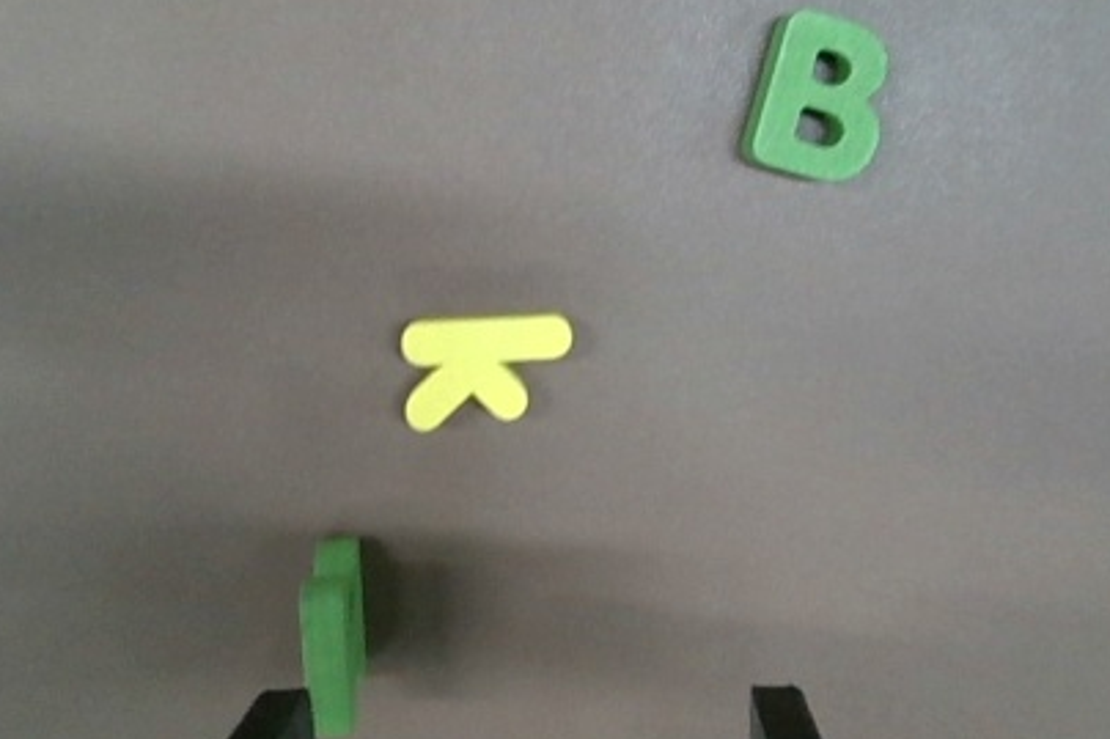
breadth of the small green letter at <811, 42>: 24 mm
